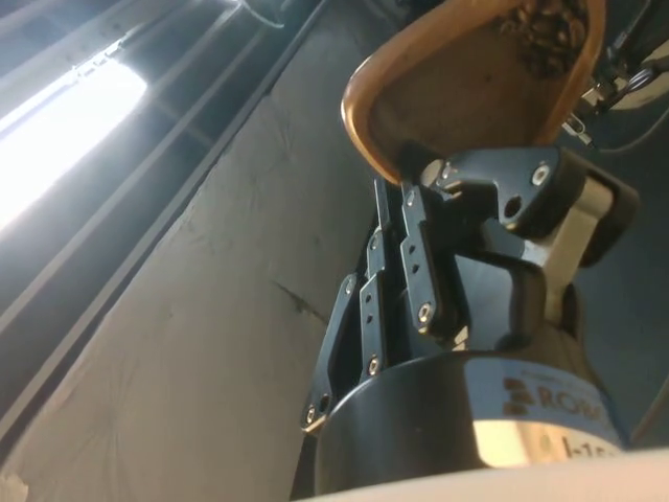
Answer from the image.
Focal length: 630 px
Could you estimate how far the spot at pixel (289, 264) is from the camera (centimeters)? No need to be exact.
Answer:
Estimated at 258 cm.
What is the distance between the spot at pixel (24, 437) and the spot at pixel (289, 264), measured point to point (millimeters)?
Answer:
It comes to 1245 mm.
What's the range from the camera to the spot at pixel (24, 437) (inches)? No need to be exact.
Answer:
Roughly 61 in from the viewpoint.
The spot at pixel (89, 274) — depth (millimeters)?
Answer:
Around 1908 mm.
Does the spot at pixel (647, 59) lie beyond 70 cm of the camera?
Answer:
Yes.
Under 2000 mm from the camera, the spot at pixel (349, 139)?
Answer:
No.
